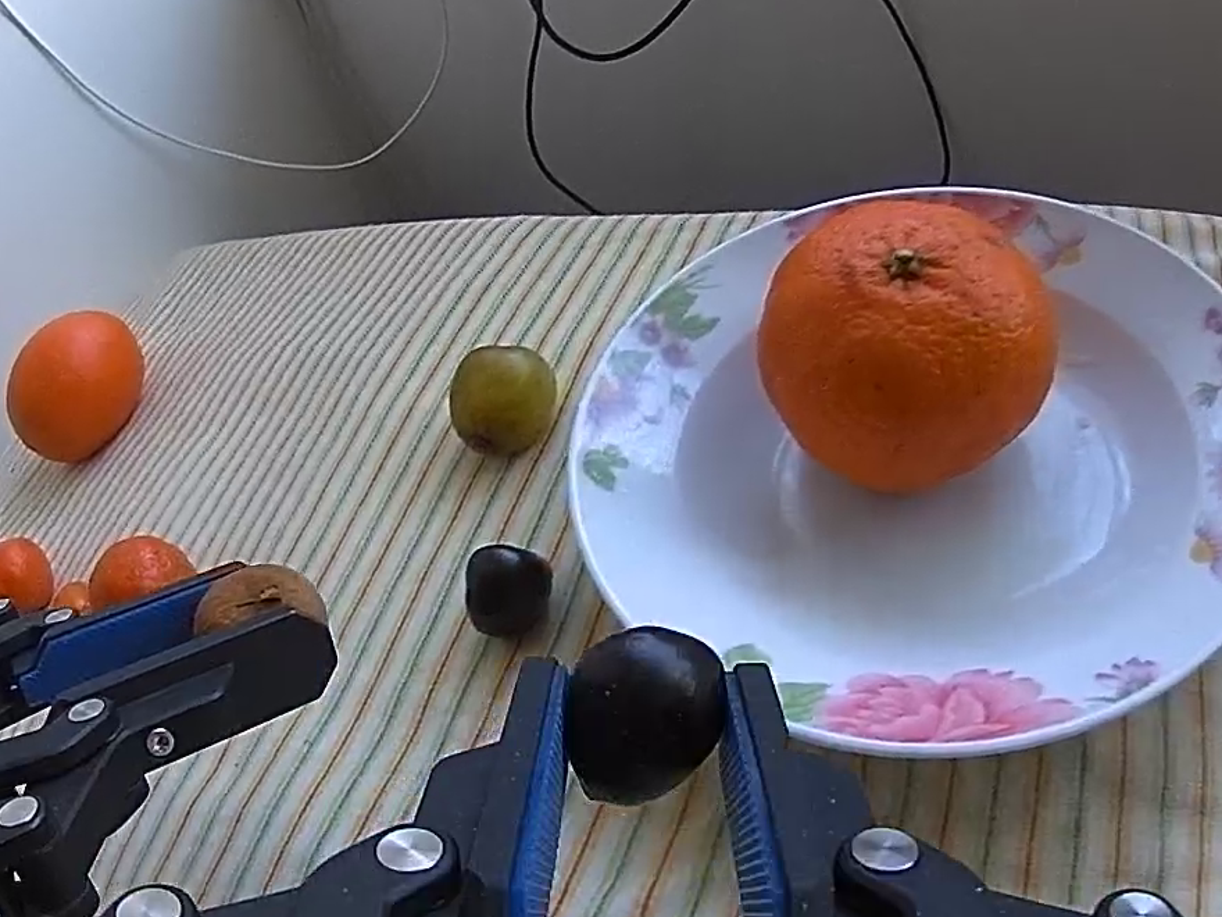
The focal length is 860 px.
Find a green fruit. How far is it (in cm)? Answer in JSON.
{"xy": [500, 386], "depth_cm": 24.9}
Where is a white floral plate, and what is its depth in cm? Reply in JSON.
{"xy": [1010, 605], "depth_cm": 17.6}
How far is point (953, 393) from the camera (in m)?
0.168
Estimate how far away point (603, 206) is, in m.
0.579
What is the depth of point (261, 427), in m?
0.318
